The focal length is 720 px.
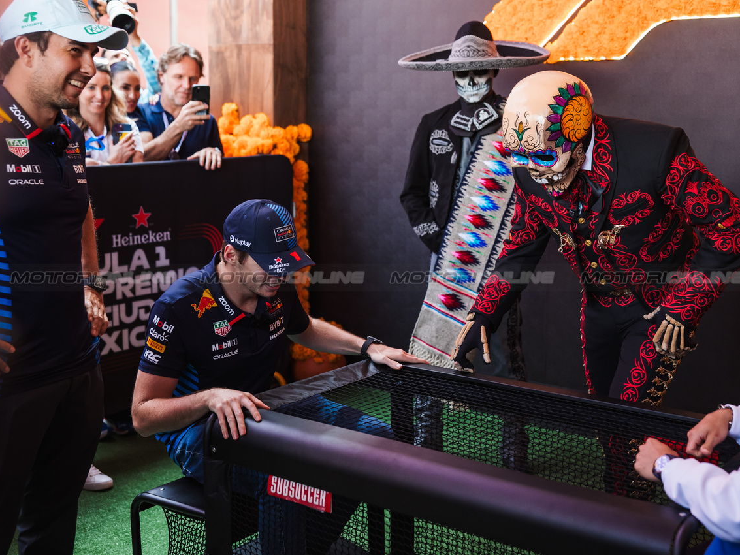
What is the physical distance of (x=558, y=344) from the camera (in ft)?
11.4

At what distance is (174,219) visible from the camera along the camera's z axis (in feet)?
10.5

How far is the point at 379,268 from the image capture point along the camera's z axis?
4.05m

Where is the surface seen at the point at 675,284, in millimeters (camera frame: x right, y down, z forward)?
(741, 17, 1738)

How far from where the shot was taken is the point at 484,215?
9.78 feet

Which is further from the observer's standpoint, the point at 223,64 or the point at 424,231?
the point at 223,64

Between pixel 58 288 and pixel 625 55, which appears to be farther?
pixel 625 55

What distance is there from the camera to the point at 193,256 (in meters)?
3.30

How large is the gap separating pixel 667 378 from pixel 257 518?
1.07 m

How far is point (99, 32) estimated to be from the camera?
161 cm

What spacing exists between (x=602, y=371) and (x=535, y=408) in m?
0.72

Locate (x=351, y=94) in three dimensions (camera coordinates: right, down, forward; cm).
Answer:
(-10, -102, 401)

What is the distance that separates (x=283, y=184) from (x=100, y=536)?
78.1 inches

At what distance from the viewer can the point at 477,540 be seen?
3.54 ft

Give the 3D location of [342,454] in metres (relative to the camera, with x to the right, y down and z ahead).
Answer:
(-0.04, 0.27, 1.10)

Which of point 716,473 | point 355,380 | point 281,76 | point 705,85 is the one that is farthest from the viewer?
point 281,76

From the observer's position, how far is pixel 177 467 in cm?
288

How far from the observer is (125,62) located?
3387mm

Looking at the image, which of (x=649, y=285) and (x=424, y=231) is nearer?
(x=649, y=285)

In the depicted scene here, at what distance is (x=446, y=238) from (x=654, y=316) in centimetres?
139

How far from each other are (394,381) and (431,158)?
1.75m

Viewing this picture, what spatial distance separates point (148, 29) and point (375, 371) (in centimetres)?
573

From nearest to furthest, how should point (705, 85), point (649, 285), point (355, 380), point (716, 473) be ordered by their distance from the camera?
point (716, 473) → point (355, 380) → point (649, 285) → point (705, 85)
